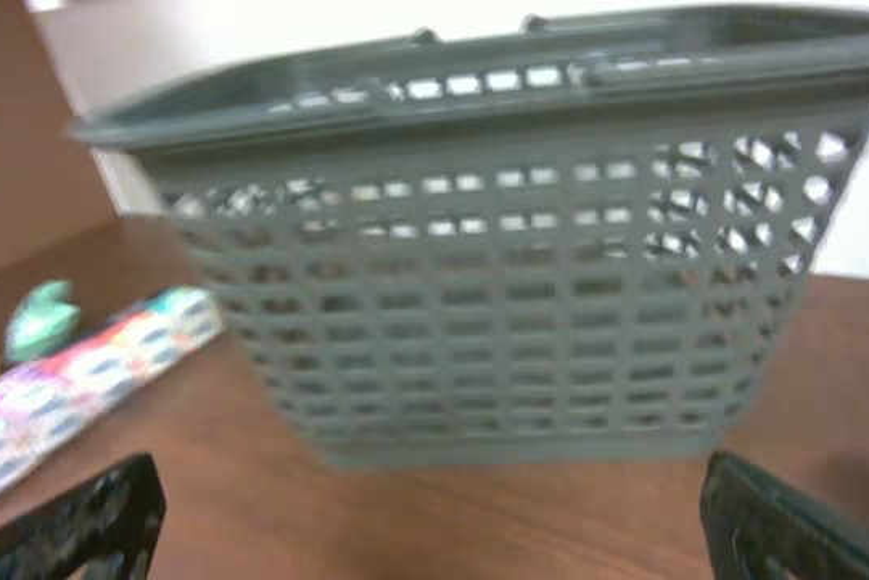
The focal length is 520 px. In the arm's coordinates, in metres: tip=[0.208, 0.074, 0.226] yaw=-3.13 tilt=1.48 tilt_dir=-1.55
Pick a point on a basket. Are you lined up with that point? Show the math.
Basket: pixel (502, 219)
Where the gripper would land if lowered straight down: below the picture
Gap right in the picture ≈ 0.029 m
Gap up in the picture ≈ 0.176 m
Picture right, in the arm's axes = (cos(yaw), sin(yaw)) = (cos(-3.13), sin(-3.13)) = (-1.000, -0.012)
Picture up, in the arm's axes = (-sin(yaw), cos(yaw)) = (0.012, -1.000)
Move = gap right × picture right + gap up × picture up = 0.029 × (-1.000, -0.012) + 0.176 × (0.012, -1.000) = (-0.027, -0.176) m
New position = tip + move = (0.208, 0.074) + (-0.027, -0.176) = (0.181, -0.102) m
Length of the move = √((-0.027)² + (-0.176)²) = 0.178 m
Lined up (within 0.02 m)? 0.178 ≥ 0.02, so no
